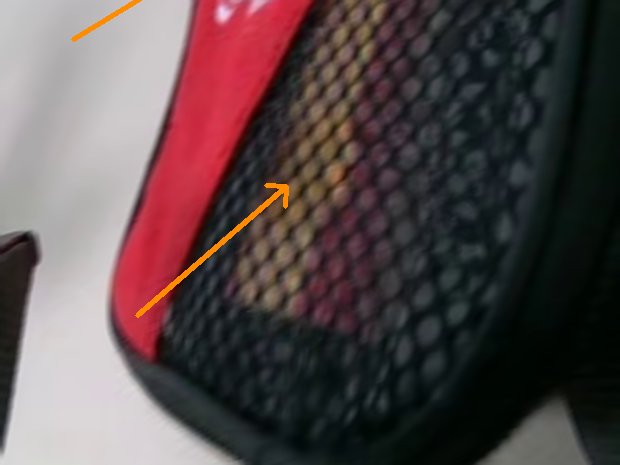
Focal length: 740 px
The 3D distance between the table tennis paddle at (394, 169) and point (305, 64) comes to 0.04 m.
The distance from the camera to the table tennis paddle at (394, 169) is 0.09 m.
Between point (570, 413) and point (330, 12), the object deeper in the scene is point (330, 12).
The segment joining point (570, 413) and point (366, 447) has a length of 0.03 m.
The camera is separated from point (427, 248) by 0.08 m.
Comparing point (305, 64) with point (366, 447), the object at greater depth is point (305, 64).
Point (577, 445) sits 0.09 m from the camera.
